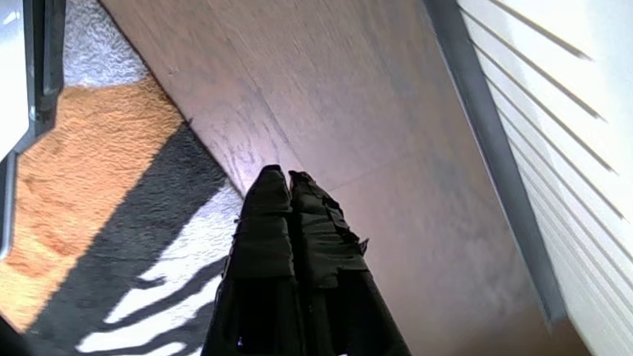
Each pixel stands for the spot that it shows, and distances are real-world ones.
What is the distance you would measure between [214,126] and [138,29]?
0.437ft

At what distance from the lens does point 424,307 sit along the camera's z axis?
29.80 inches

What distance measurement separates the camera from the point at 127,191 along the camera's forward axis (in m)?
0.628

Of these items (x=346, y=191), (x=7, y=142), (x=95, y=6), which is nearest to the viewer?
(x=7, y=142)

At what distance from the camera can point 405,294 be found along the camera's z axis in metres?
0.744

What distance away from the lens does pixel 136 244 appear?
0.662 m

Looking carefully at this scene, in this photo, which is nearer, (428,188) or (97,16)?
(97,16)

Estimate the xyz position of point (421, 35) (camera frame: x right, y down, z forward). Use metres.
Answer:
(0.105, -0.147, 0.585)

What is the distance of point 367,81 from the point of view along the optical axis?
603 mm

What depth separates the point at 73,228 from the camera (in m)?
0.642

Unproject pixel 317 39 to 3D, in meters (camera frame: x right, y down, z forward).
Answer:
(-0.002, -0.145, 0.576)

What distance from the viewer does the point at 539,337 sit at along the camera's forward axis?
2.609 feet

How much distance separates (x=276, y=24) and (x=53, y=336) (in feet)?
1.795

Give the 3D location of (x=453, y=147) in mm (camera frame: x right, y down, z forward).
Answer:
(156, -33, 649)

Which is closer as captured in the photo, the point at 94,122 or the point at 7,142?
the point at 7,142

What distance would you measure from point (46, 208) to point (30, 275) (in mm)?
117

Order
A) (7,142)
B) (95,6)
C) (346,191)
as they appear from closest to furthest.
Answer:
1. (7,142)
2. (95,6)
3. (346,191)

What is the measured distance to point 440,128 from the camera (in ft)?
2.085

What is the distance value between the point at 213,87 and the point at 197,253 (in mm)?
223

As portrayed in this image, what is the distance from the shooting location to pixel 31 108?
324 mm

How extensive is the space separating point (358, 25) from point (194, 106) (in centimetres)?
19.6

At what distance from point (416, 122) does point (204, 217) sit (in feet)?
0.910

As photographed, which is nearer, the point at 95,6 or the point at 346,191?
the point at 95,6
